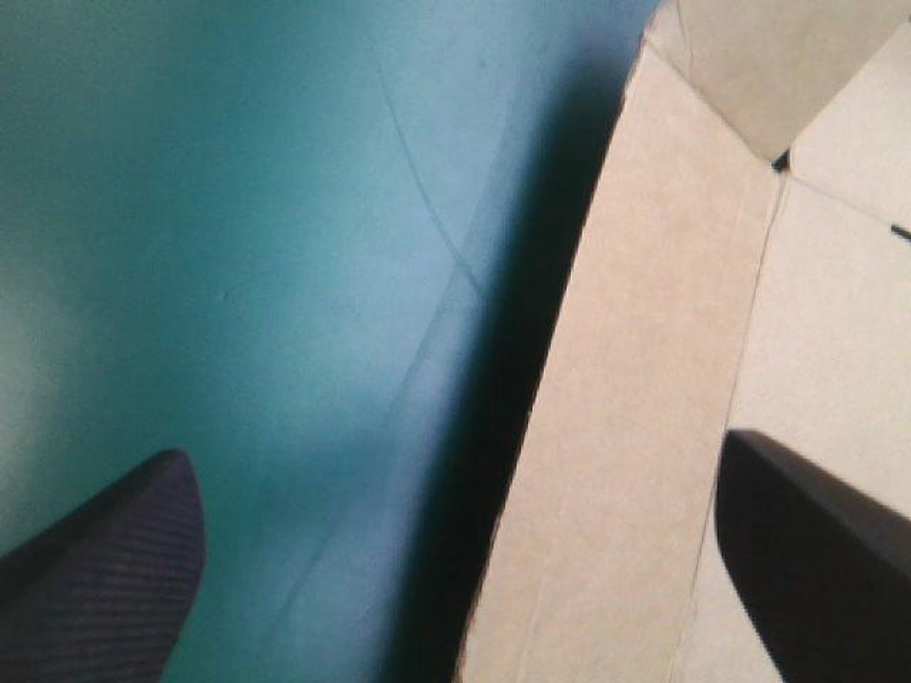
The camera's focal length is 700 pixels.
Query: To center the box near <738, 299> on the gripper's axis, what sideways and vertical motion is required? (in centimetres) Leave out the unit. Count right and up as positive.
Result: 10.8, -2.0
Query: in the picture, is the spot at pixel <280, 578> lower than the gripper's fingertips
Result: yes
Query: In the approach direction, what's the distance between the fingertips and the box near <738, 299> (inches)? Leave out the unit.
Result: 5.8
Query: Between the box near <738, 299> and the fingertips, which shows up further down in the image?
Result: the fingertips
